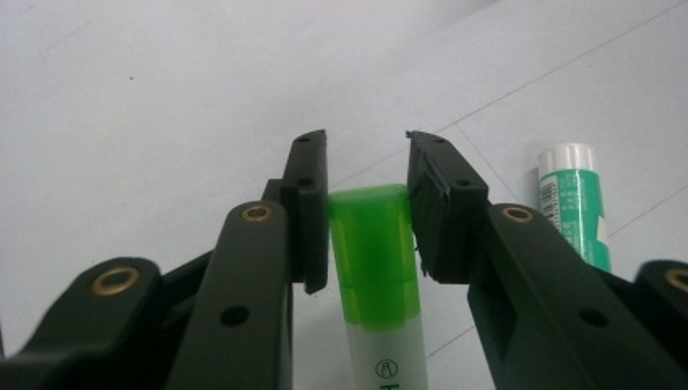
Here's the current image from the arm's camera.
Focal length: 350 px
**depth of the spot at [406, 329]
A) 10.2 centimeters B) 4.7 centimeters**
A)

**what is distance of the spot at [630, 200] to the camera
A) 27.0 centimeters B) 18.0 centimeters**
B)

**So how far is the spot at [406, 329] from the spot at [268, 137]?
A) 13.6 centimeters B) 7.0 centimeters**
A)

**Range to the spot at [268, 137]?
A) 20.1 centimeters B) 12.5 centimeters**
A)

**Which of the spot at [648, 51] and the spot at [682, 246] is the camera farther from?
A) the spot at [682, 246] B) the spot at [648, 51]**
B)

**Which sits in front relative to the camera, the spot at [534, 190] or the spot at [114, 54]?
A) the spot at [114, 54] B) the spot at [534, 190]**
B)

